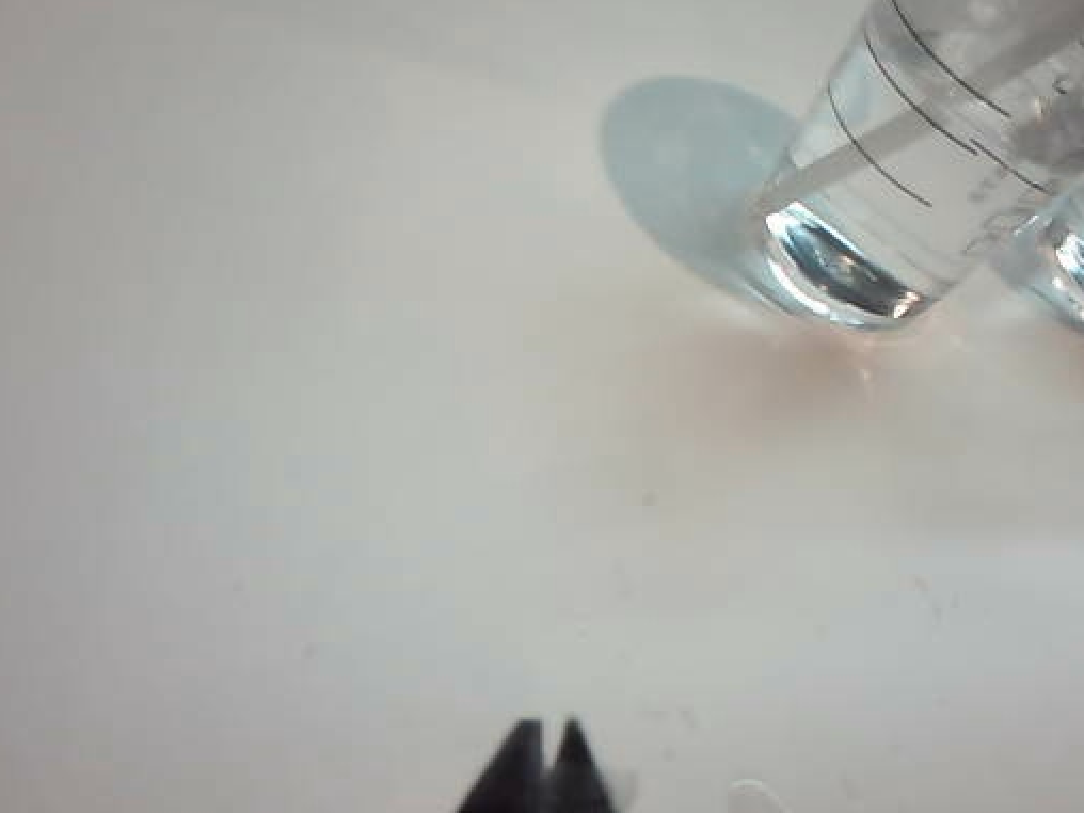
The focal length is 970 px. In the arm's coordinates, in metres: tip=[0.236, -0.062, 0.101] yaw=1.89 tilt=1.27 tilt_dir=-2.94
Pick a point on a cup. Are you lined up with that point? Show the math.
Cup: pixel (946, 135)
Going straight down, the gripper lands: below the image
Offset right in the image ~ 0.093 m
Offset up in the image ~ 0.175 m
Image right, in the arm's axes = (cos(yaw), sin(yaw)) = (cos(1.89), sin(1.89)) = (-0.314, 0.949)
Image up, in the arm's axes = (-sin(yaw), cos(yaw)) = (-0.949, -0.314)
Move = offset right * image right + offset up * image up = 0.093 * (-0.314, 0.949) + 0.175 * (-0.949, -0.314) = (-0.195, 0.033) m
New position = tip + move = (0.236, -0.062) + (-0.195, 0.033) = (0.041, -0.029) m
Distance to move = sqrt((-0.195)**2 + 0.033**2) = 0.198 m
Lined up (within 0.02 m)? 0.198 >= 0.02, so no
